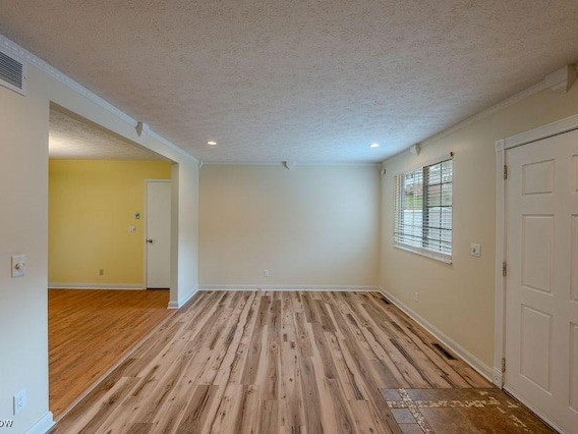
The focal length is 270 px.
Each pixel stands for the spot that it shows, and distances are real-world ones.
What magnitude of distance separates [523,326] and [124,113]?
4.02m

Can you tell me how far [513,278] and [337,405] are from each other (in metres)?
1.79

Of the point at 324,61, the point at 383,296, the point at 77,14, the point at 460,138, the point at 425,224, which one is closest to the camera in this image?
the point at 77,14

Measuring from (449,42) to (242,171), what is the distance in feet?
13.6

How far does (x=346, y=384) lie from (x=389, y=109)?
2527mm

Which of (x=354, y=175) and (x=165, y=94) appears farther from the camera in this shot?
(x=354, y=175)

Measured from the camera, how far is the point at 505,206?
2.37m

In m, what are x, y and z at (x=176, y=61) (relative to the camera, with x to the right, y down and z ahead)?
(-0.73, -1.01, 1.73)

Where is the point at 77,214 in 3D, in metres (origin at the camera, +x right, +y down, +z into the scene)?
(-4.18, -0.05, 5.21)

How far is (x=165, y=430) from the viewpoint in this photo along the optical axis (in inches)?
71.9

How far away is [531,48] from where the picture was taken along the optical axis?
64.1 inches

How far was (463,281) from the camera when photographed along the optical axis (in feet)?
9.44

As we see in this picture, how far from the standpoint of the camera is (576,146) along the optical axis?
1.82 meters

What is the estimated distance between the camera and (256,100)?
233 cm

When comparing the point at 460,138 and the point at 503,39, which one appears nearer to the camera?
the point at 503,39

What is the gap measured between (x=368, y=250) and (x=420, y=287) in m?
1.61

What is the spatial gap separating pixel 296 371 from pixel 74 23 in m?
3.00

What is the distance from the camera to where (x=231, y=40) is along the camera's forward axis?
4.99ft

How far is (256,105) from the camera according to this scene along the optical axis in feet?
7.98

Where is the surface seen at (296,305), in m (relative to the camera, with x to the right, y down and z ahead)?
(0.12, 1.46, 4.45)

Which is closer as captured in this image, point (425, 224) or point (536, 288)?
point (536, 288)

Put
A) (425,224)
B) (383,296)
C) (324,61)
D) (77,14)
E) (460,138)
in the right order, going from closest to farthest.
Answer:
(77,14), (324,61), (460,138), (425,224), (383,296)

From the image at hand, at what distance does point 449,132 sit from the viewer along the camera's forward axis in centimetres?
314
